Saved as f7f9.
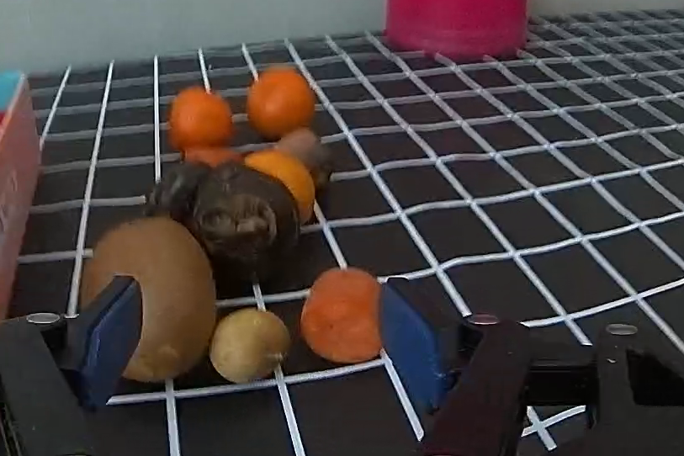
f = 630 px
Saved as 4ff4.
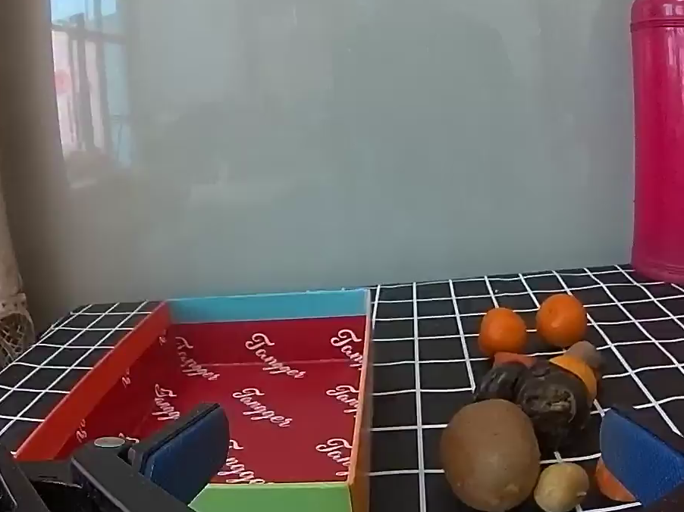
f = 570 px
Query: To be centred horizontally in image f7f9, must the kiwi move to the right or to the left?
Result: Right
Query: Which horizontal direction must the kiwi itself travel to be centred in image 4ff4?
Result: Left
